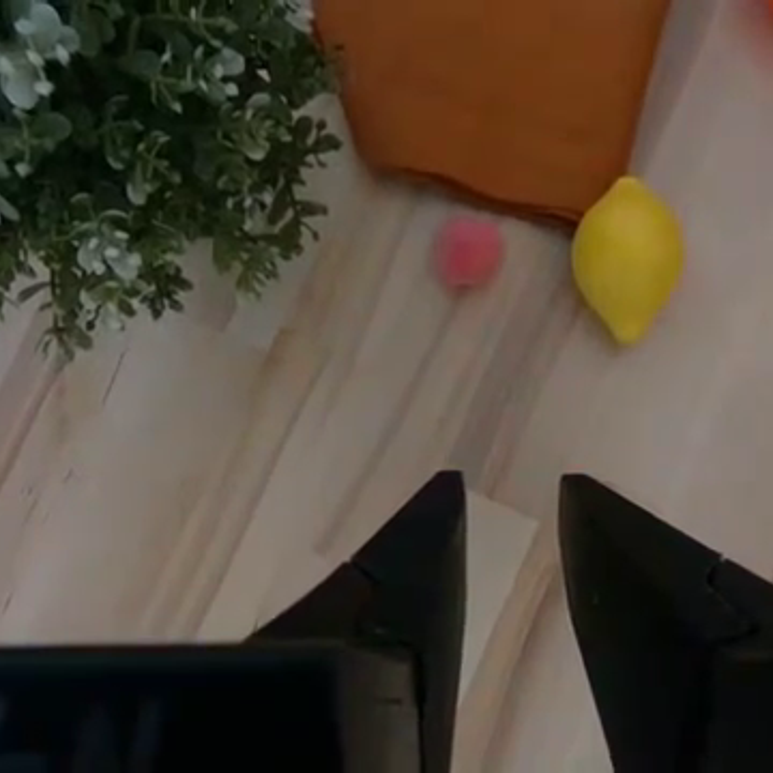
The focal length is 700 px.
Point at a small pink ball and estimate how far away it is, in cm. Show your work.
Location: (469, 256)
Edges: (462, 289), (474, 217)
Size in pixels = sqrt((474 - 462)^2 + (289 - 217)^2) = 73 px
Real size ≈ 3.0 cm
Distance from the camera = focal length * real size / size in pixels = 700 * 3.0 / 73 = 28.8 cm
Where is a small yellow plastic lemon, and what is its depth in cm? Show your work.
Location: (625, 248)
Edges: (586, 300), (673, 214)
Size in pixels = sqrt((673 - 586)^2 + (300 - 214)^2) = 122 px
Real size ≈ 4.6 cm
Distance from the camera = focal length * real size / size in pixels = 700 * 4.6 / 122 = 26.4 cm
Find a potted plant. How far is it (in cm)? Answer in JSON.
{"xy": [13, 142], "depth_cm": 15.4}
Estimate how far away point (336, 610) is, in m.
0.06
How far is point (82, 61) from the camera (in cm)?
15.5
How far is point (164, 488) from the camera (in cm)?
30.9
